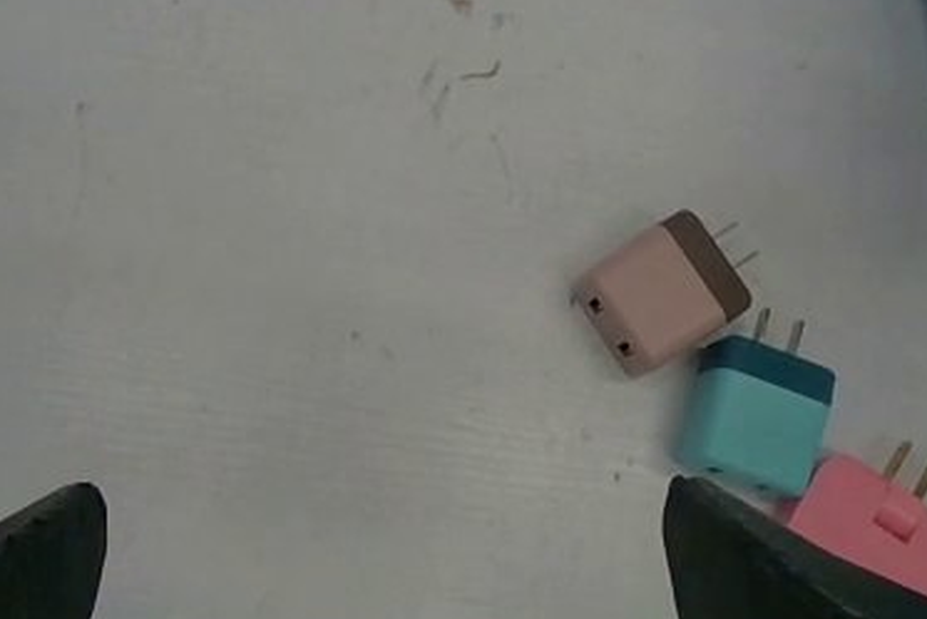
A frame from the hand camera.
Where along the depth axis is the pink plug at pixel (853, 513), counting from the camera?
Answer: 0.323 metres
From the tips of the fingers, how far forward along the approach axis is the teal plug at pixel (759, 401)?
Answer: 0.115 metres
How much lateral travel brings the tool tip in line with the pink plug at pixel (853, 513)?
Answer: right: 0.147 metres
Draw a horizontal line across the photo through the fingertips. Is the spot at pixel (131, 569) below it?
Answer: yes
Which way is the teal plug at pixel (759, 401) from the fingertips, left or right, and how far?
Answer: right: 0.114 metres
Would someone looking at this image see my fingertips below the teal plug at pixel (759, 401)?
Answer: yes
